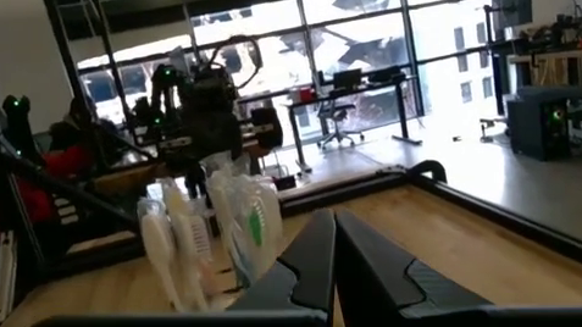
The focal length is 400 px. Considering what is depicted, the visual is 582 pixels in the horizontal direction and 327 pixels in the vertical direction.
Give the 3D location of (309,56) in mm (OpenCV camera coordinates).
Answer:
(207, -1197, 4462)

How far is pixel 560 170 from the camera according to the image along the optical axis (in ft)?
9.130

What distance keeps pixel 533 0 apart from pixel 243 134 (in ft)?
13.702

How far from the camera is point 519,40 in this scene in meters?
3.519

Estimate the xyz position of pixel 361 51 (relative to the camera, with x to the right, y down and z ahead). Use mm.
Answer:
(816, -1285, 4559)

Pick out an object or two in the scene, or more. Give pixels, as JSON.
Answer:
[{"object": "station", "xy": [212, 233]}]

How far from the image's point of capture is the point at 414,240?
56.9cm

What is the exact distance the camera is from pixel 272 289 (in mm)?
64

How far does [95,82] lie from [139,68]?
52.4 cm

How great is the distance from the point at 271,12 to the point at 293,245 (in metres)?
4.513

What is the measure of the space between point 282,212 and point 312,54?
394.0cm

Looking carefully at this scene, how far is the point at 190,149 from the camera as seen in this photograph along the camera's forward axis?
1.890ft

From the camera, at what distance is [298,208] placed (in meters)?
0.775

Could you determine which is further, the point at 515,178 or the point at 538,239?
the point at 515,178

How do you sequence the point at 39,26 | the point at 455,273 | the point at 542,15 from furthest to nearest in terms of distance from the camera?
the point at 542,15
the point at 39,26
the point at 455,273

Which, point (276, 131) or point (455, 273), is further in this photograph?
point (276, 131)

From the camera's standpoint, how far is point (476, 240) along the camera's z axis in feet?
1.741

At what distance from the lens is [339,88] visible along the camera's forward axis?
4.017 m
